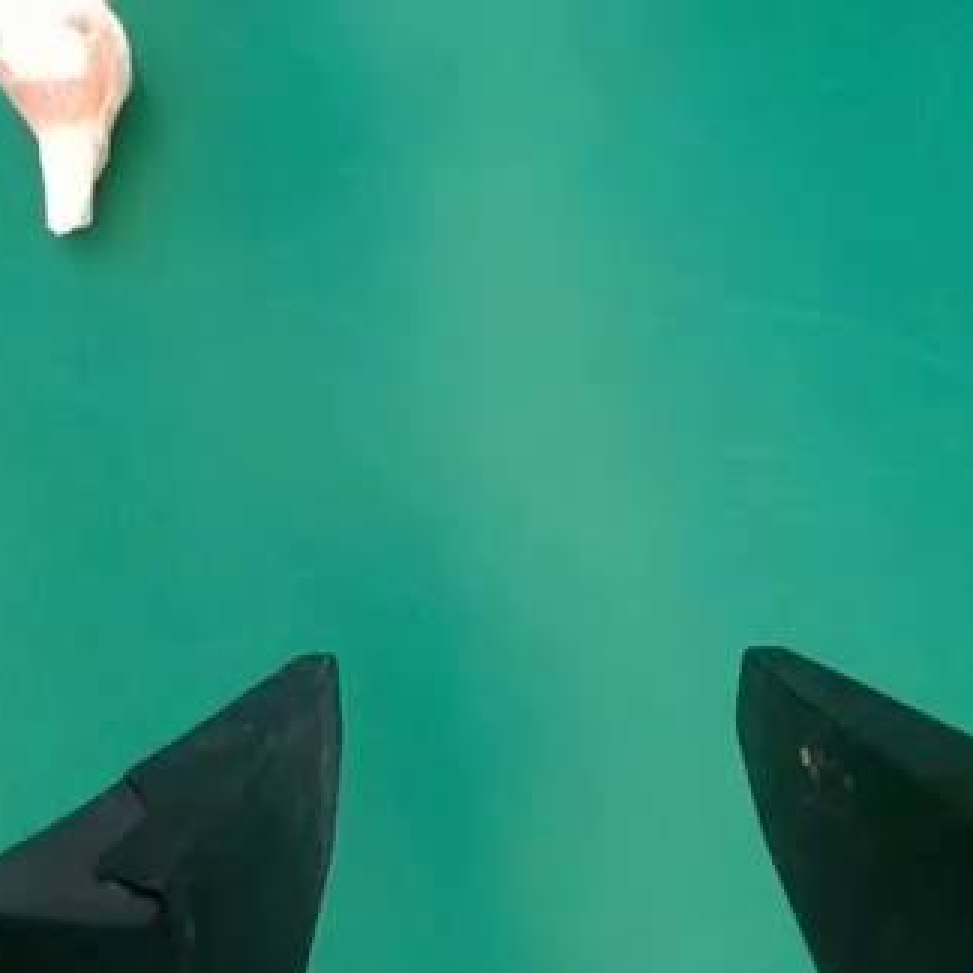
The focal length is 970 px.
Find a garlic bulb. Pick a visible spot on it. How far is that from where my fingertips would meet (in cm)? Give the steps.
Where the fingertips would meet: at (522, 702), depth ≈ 10.9 cm
Garlic bulb: at (79, 94), depth ≈ 26.9 cm
Ahead = object depth − fingertip depth = 26.9 − 10.9 = 16.0 cm
Right of the fingertips ≈ -10.9 cm
Down from the fingertips ≈ -14.3 cm
Total distance = √(ahead² + right² + down²) = √(16.0² + (-10.9)² + (-14.3)²) = 24.1 cm
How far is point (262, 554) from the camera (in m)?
0.290
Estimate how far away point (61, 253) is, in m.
0.295
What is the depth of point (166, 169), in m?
0.298
